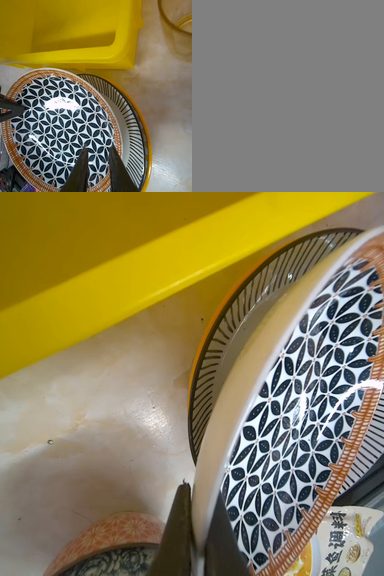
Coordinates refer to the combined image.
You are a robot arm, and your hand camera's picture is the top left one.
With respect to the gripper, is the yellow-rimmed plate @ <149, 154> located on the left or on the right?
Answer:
The yellow-rimmed plate @ <149, 154>? right.
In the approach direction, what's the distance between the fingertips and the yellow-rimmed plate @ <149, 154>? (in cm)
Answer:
2.4 cm.
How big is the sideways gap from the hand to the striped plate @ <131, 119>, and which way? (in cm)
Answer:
Roughly 4.6 cm to the right.
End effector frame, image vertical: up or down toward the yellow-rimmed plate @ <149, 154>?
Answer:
It has to go down to point at the yellow-rimmed plate @ <149, 154>.
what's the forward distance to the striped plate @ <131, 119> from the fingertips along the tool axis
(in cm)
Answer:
It's 4.8 cm.
